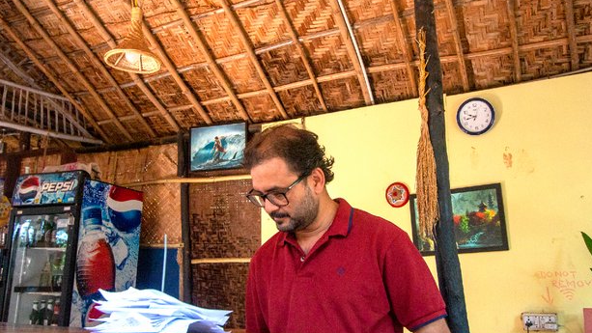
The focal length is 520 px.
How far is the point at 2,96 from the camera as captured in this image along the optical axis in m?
6.21

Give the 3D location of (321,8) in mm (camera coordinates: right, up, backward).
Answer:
(217, 1359, -4479)

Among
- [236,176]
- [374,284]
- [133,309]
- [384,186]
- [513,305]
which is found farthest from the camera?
[236,176]

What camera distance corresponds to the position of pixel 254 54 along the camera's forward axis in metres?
4.90

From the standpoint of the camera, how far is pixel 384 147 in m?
4.71

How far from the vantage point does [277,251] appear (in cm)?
206

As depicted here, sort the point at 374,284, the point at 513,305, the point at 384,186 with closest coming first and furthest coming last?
the point at 374,284, the point at 513,305, the point at 384,186

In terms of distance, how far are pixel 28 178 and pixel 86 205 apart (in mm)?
856

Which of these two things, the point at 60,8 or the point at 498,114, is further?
the point at 60,8

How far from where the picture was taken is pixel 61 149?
21.0 ft

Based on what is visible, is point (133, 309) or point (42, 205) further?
point (42, 205)

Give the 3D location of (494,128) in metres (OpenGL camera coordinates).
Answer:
(1.64, 0.31, -4.24)

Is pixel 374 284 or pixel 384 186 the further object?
pixel 384 186

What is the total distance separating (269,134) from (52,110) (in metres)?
5.21

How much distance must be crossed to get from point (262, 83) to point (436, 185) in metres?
2.60

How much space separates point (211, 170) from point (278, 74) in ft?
4.25

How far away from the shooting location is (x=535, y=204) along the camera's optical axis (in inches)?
157

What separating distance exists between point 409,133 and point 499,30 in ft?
3.66

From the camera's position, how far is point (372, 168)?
4.73 m

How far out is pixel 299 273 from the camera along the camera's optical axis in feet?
6.22

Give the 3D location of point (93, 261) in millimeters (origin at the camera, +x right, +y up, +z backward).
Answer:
(-2077, -972, -5353)

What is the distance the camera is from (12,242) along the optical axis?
5502 millimetres

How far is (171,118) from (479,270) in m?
3.59
